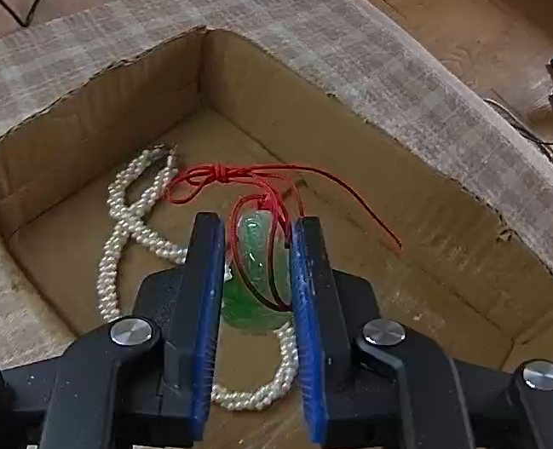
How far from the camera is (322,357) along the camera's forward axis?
0.084 m

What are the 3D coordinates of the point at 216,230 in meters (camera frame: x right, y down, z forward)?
(-0.013, 0.001, 0.115)

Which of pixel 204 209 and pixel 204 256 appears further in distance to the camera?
pixel 204 209

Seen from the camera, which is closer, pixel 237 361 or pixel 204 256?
pixel 204 256

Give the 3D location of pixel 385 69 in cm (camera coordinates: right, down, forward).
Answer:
(8.3, -11.4, 37.5)

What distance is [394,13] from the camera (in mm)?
990

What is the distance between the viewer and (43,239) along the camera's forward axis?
256 millimetres

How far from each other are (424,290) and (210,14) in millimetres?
257

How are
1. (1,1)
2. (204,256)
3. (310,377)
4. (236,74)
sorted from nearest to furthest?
1. (310,377)
2. (204,256)
3. (236,74)
4. (1,1)

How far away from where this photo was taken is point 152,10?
1.199 feet

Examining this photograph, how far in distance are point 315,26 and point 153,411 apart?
1.208ft

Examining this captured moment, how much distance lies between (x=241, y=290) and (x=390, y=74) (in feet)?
0.960

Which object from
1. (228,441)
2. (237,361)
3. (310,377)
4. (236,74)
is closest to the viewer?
(310,377)

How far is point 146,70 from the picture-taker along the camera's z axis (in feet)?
0.869

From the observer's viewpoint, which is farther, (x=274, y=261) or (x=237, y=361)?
(x=237, y=361)

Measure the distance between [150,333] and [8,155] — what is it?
17.8 centimetres

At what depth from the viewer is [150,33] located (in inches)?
13.90

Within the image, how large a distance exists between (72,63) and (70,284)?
0.164 metres

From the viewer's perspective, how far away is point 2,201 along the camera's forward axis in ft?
0.777

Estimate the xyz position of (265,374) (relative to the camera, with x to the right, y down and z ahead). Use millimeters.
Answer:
(-5, 73, 248)

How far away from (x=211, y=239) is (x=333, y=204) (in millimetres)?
199

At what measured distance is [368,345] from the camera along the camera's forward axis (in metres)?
0.084

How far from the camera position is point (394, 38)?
389 millimetres
